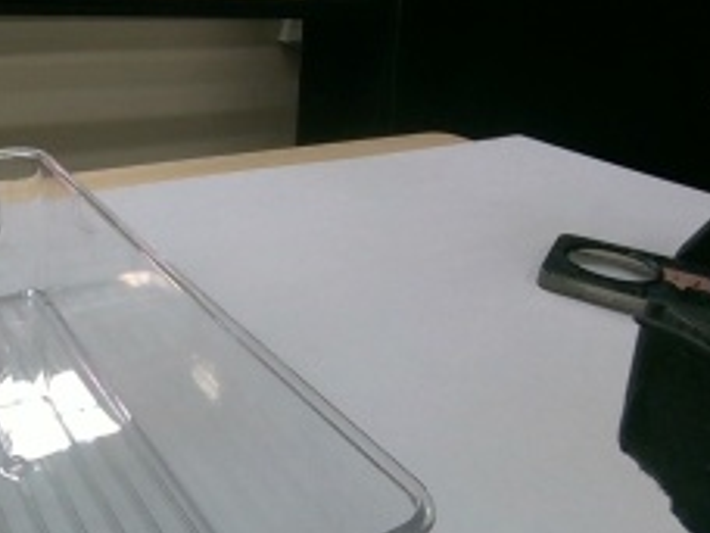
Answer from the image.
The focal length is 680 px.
Operator: what depth is the spot at pixel column 415, row 506 at
Robot: 5.0 in.
Operator: Measure the spot at pixel column 369, row 450 to the spot at pixel column 415, row 506, straight line.
Robot: 0.6 in.
Operator: Who's farther from the camera here, the spot at pixel column 194, row 497 or the spot at pixel column 54, row 20?
Robot: The spot at pixel column 54, row 20.
Operator: ok so the spot at pixel column 602, row 425 and the spot at pixel column 369, row 450, which one is further away from the camera in this shot
Robot: The spot at pixel column 602, row 425.
Operator: Please report the distance between the lens and the spot at pixel column 91, row 70.
Robot: 62.5 in.
Operator: Less than 30 in between the lens and the spot at pixel column 4, row 48? Return a boolean.
Robot: False
Operator: Say how far the spot at pixel column 91, row 70 is from the spot at pixel column 54, row 20.
Robot: 5.8 in.
